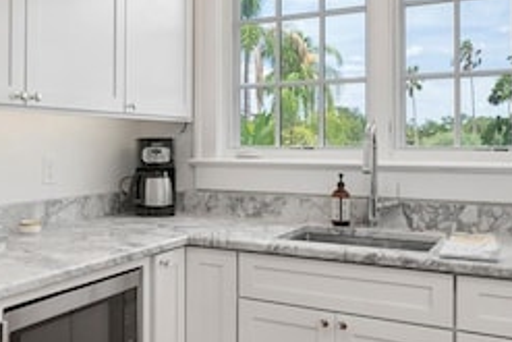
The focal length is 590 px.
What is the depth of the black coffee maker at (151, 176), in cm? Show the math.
Edges: (154, 137), (154, 214)
Real size ~ 36.6 cm
Apparent size = 214 - 137 = 77 px
Depth = focal length * real size / apparent size = 590 * 36.6 / 77 = 280.4 cm
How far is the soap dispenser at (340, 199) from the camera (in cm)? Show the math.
Edges: (341, 172), (340, 227)
Real size ~ 22.6 cm
Apparent size = sqrt((341 - 340)**2 + (227 - 172)**2) = 55 px
Depth = focal length * real size / apparent size = 590 * 22.6 / 55 = 242.4 cm
